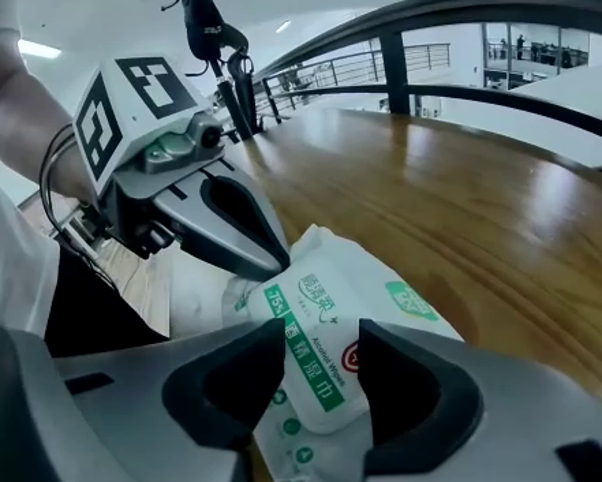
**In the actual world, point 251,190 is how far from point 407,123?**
42.9 centimeters

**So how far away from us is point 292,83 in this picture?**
Looks like 412.1 centimeters.

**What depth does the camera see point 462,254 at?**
I'd say 15.6 centimeters.

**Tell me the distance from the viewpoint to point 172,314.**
About 22.6 centimeters from the camera.

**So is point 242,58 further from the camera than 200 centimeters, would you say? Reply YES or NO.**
NO

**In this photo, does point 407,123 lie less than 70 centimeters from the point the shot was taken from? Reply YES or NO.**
YES

